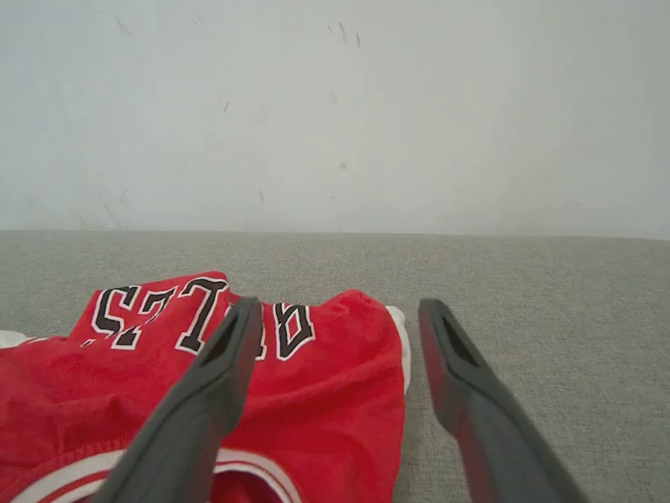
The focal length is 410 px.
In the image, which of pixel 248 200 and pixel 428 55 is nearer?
pixel 428 55

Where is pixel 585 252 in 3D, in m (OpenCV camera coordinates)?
(0.258, 0.001, 0.422)

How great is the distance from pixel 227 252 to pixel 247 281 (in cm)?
7.8

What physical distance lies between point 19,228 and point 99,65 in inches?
14.11

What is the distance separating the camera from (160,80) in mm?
550

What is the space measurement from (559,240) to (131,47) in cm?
57.1

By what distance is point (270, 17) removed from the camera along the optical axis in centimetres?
49.2

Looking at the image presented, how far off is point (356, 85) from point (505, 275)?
0.299 metres

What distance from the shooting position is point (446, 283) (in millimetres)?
362

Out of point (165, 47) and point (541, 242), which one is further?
point (165, 47)

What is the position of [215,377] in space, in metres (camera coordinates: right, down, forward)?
(-0.023, 0.024, 0.081)

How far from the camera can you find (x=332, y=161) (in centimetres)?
57.2

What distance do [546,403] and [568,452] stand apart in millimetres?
32

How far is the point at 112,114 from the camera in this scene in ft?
1.920

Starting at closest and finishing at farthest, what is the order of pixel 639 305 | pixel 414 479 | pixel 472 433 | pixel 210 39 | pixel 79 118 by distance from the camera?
pixel 472 433
pixel 414 479
pixel 639 305
pixel 210 39
pixel 79 118

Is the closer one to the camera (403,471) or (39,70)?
(403,471)

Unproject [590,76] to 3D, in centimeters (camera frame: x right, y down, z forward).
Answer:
(29.7, -20.3, 47.2)

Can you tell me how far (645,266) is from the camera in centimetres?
39.6

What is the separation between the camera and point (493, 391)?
2.98 inches

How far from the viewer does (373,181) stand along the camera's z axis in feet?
1.895

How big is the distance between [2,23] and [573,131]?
75.6 centimetres

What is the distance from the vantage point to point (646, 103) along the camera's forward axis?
47.7 cm

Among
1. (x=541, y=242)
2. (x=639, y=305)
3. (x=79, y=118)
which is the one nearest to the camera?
(x=639, y=305)
